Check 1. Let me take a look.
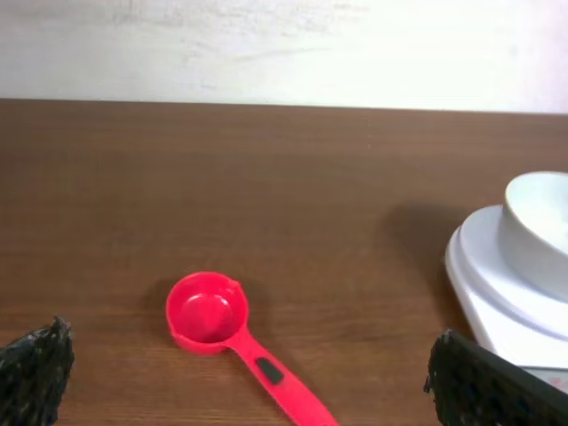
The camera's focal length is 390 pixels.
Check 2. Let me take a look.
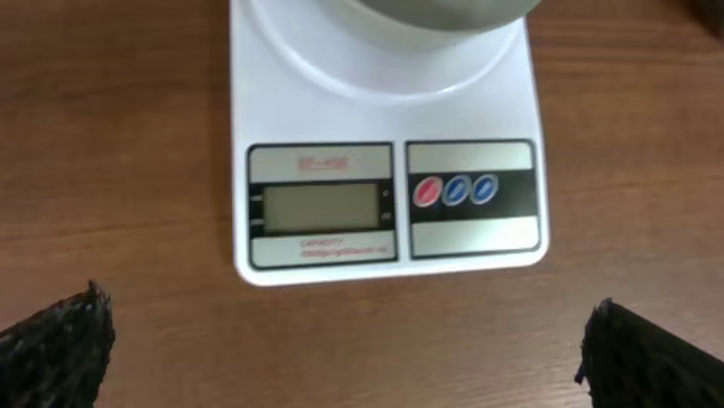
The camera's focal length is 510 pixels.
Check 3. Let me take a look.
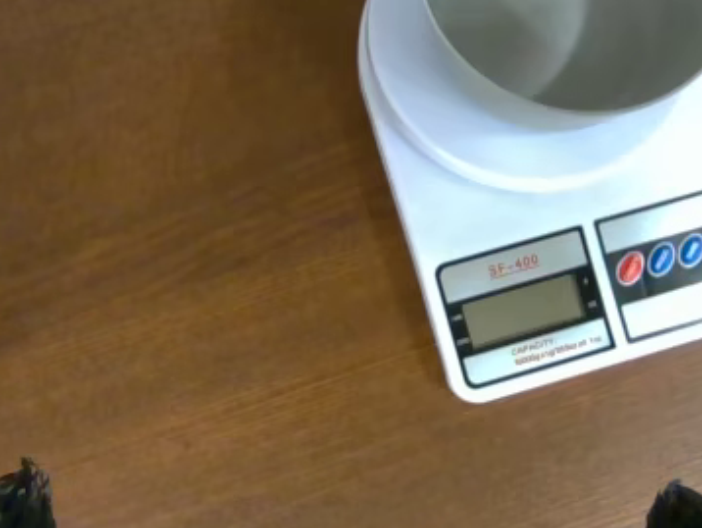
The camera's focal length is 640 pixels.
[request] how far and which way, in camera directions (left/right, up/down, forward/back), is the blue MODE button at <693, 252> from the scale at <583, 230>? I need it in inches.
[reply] right by 1.9, down by 0.4, forward by 0.0
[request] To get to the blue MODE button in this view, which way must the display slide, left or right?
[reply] right
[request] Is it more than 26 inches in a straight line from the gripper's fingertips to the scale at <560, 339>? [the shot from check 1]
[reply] no
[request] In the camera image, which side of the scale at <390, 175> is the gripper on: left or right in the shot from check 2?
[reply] left
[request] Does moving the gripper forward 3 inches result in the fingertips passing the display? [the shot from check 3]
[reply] no
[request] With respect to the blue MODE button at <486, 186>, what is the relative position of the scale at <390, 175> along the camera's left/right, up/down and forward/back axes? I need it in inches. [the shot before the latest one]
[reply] left by 1.9, up by 0.2, back by 0.4
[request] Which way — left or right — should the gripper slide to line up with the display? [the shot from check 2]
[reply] left
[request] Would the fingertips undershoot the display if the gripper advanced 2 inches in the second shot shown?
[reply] yes
